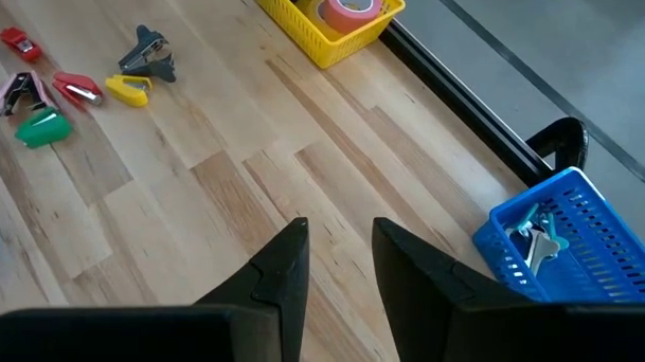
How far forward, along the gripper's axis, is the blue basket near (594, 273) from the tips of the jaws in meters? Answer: about 0.174 m
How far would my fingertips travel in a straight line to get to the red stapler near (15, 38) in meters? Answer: about 0.401 m
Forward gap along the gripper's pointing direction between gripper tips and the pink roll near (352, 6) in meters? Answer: about 0.314 m
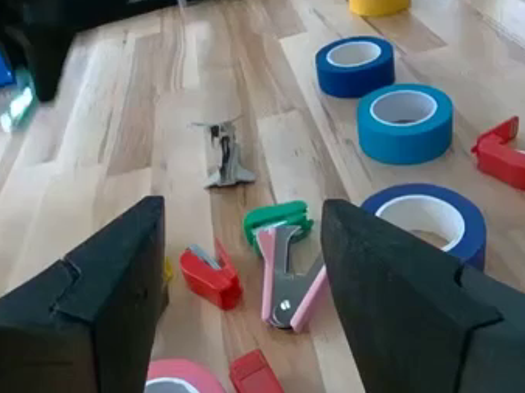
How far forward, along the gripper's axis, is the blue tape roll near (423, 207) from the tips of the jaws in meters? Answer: about 0.143 m
